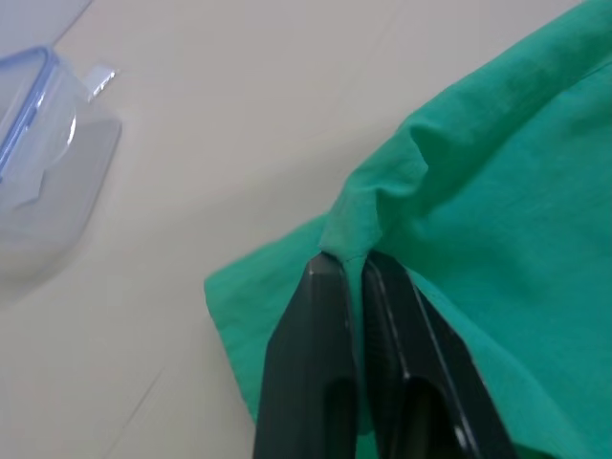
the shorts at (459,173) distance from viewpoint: 9.8 cm
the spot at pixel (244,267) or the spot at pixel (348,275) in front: the spot at pixel (348,275)
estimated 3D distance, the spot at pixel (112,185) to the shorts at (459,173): 25.2 cm
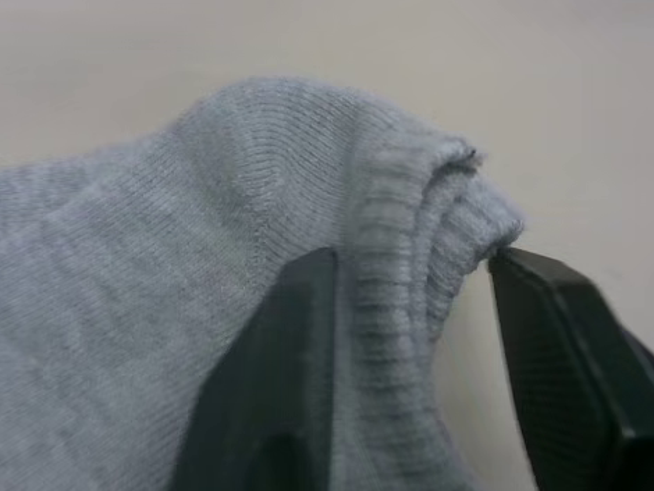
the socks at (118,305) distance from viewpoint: 9.2 cm
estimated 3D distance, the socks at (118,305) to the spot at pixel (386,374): 4.5 cm
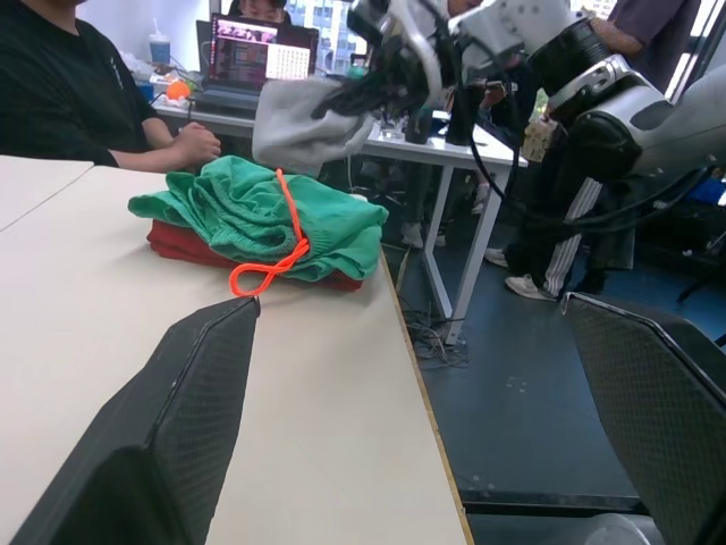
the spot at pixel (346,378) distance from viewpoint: 31.6 cm
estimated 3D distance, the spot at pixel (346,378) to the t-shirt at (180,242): 21.8 cm
